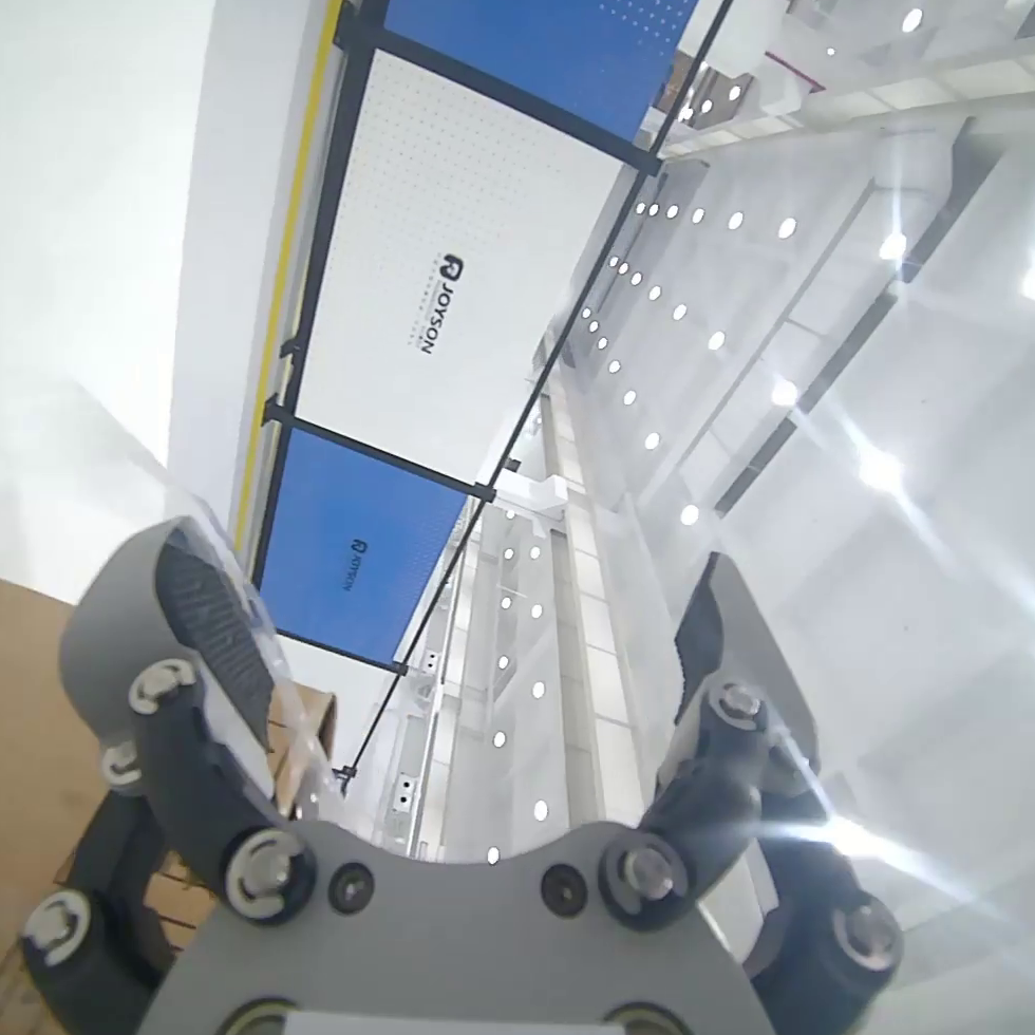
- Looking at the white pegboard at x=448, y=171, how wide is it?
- 93.8 cm
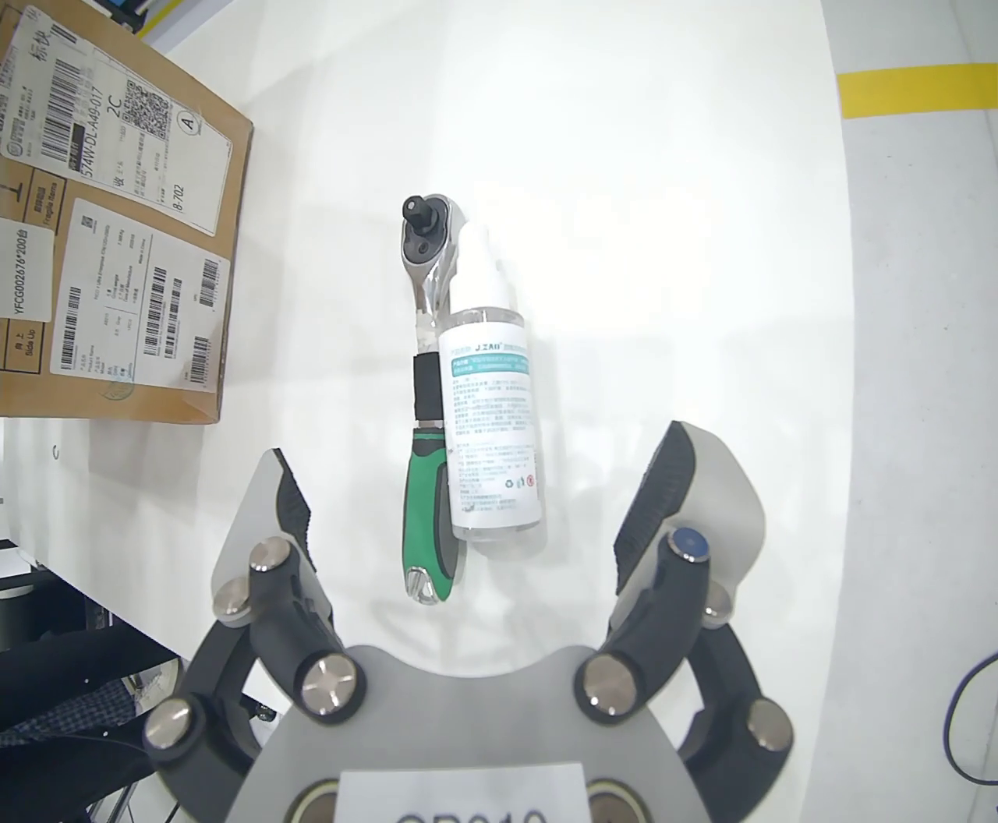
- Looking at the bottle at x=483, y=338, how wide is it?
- 3.8 cm
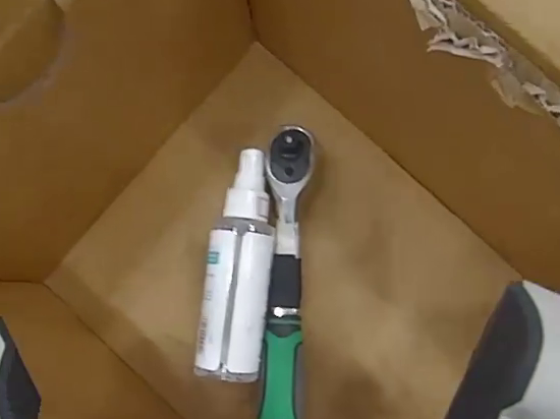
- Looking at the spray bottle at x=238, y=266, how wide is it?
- 3.8 cm
